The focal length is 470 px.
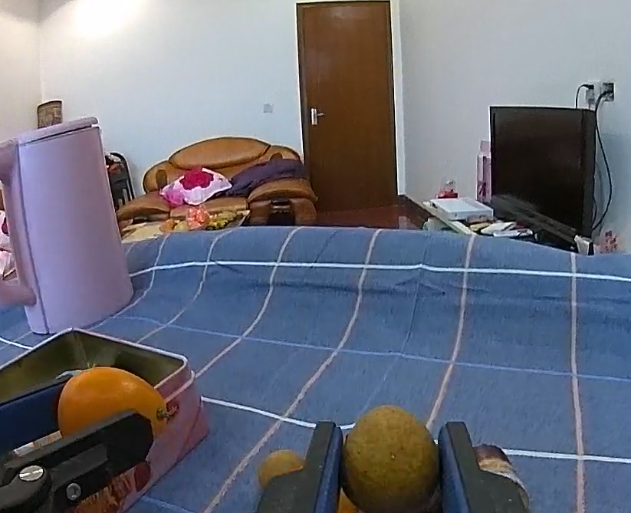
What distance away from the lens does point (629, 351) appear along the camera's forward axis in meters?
0.285

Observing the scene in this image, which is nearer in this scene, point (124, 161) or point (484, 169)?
point (484, 169)

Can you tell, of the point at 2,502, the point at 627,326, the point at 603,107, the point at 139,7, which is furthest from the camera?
the point at 139,7

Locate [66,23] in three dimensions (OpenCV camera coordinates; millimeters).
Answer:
(-2525, -2346, 3789)

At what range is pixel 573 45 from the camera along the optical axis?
151.6cm

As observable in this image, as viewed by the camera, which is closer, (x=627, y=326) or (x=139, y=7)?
(x=627, y=326)

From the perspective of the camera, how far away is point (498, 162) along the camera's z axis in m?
1.987

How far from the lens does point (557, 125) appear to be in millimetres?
1486

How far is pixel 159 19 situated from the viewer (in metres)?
3.887

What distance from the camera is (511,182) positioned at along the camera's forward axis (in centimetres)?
189.8

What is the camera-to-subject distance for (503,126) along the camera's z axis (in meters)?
1.910

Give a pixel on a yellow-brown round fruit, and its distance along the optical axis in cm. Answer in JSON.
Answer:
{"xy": [389, 469], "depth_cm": 9.9}

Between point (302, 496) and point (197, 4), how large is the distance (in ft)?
15.262

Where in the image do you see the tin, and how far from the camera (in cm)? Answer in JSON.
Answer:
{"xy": [136, 358], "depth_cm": 30.1}

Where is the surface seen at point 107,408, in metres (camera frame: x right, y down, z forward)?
(-0.070, 0.047, 0.139)

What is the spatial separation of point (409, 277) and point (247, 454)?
20.6 cm

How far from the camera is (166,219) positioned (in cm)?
319.0

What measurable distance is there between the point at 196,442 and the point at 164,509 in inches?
2.22

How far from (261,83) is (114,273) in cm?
398.0
